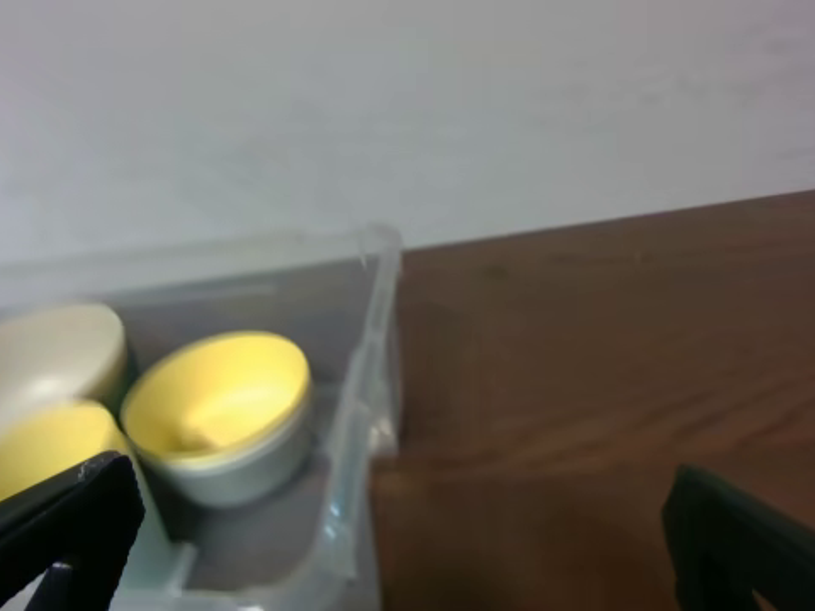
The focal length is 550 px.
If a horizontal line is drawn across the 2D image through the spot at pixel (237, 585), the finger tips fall above it.
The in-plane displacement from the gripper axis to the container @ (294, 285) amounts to 7.4 cm to the left and 8.3 cm down.
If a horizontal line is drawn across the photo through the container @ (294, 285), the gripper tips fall below it.
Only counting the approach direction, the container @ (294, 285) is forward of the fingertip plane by 29.5 cm.
